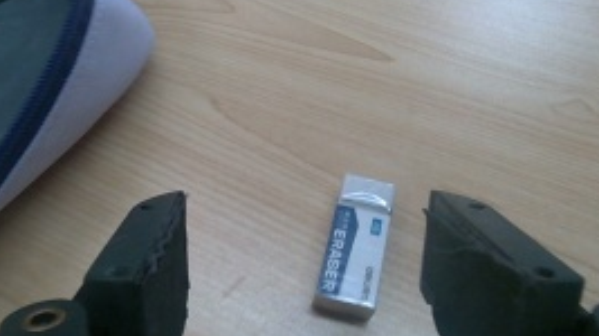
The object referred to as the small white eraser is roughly 4 cm long.
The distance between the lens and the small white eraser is 15 cm.
